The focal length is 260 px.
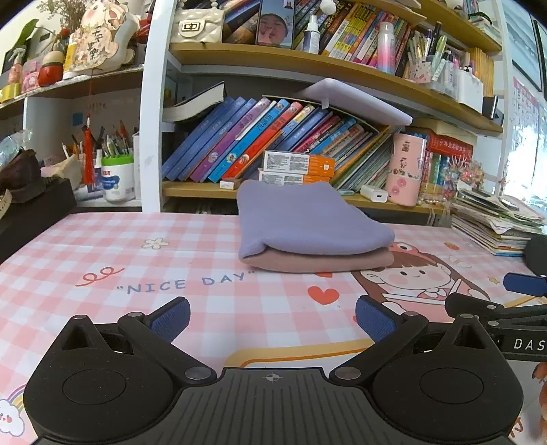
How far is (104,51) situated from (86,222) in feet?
1.115

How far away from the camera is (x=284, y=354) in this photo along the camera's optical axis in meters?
0.186

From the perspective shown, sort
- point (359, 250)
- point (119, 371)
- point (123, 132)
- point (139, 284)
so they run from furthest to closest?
point (123, 132) → point (359, 250) → point (139, 284) → point (119, 371)

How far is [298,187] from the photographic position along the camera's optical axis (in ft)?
1.420

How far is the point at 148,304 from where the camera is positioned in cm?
22.0

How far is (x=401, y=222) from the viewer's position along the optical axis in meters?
0.582

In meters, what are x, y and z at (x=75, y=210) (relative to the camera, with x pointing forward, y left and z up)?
(0.459, 0.462, 0.061)

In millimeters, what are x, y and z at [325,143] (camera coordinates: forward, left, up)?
(543, -117, 209)

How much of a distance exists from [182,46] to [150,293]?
441 mm

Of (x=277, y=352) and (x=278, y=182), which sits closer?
(x=277, y=352)

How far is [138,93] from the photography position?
23.62 inches

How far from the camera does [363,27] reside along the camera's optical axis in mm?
436

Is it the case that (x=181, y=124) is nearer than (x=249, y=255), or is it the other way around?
(x=249, y=255)

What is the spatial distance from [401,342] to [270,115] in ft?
1.738

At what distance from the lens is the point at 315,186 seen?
43.8 centimetres

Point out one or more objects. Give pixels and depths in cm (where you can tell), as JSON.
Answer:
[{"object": "bookshelf", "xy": [307, 57], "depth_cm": 40.4}, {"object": "pink checked table mat", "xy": [136, 274], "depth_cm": 26.3}, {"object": "dark box", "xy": [31, 213]}, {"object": "folded dusty-pink garment", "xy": [318, 261], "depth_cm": 30.2}, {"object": "folded lilac garment", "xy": [307, 222], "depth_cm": 31.3}]

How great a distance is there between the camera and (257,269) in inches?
12.07

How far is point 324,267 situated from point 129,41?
571mm
